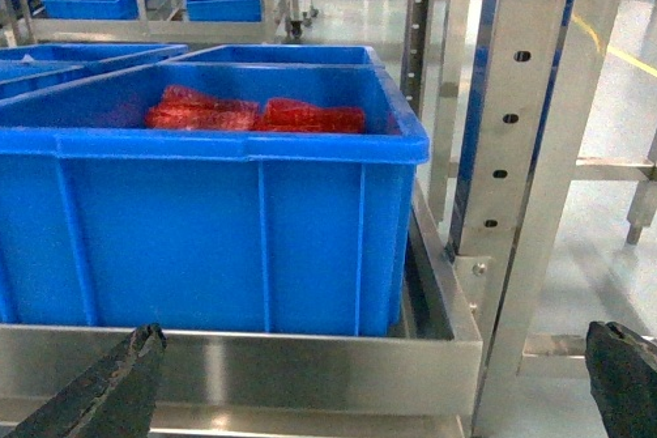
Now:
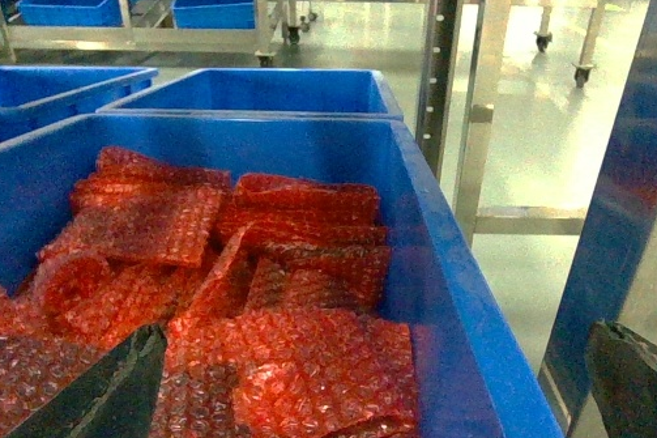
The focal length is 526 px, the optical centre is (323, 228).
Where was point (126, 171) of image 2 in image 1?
[184, 102]
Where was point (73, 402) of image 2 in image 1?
on the gripper
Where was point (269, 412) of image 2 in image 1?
hidden
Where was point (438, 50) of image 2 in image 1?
[416, 25]
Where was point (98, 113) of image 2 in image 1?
[162, 63]
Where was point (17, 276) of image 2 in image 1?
hidden
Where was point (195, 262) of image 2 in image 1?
hidden
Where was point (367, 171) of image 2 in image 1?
[357, 106]
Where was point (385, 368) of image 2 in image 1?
hidden
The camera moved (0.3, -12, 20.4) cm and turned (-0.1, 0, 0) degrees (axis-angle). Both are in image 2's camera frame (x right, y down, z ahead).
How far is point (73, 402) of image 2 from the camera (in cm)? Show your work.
Same point in image 1: it moves with the camera, so can't triangulate
Depth by eye ≈ 7.6 cm
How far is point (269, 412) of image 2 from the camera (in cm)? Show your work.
Same point in image 1: hidden, so can't triangulate
Depth by eye ≈ 24.3 cm
